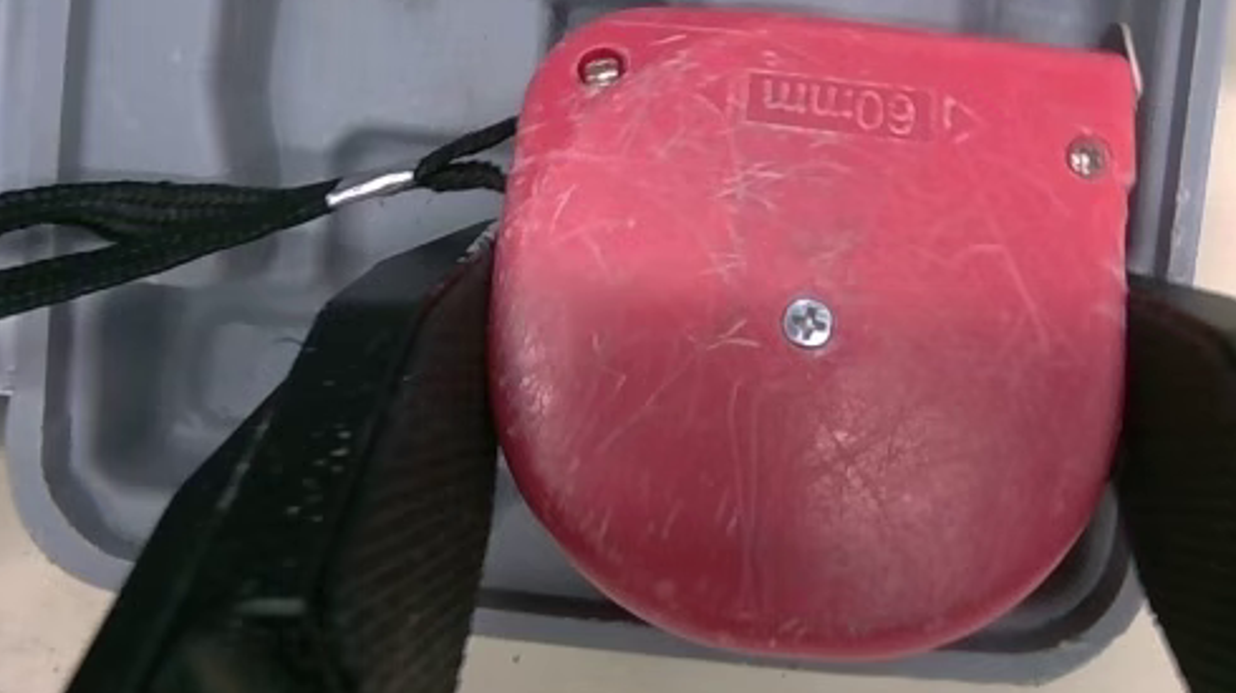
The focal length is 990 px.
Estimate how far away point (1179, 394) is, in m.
0.084
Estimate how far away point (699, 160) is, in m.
0.089
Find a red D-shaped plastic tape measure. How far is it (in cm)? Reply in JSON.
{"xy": [808, 311], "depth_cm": 8.6}
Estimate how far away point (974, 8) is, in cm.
10.4
